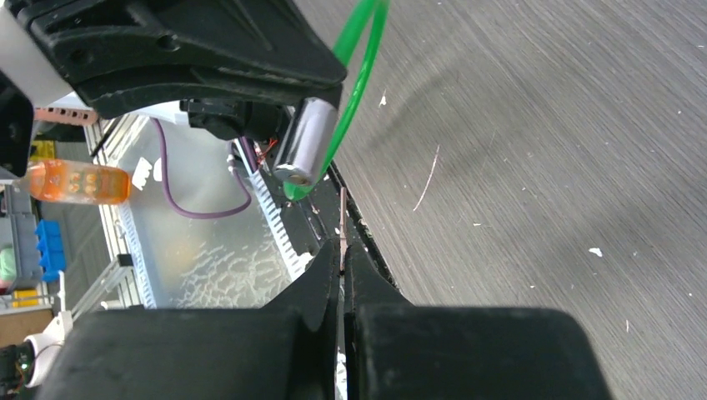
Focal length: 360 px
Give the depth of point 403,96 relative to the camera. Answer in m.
0.436 m
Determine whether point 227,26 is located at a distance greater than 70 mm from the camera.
Yes
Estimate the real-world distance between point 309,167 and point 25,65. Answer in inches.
5.0 in
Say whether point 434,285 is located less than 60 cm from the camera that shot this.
Yes
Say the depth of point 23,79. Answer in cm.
15.7 cm
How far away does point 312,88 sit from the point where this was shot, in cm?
17.9 cm
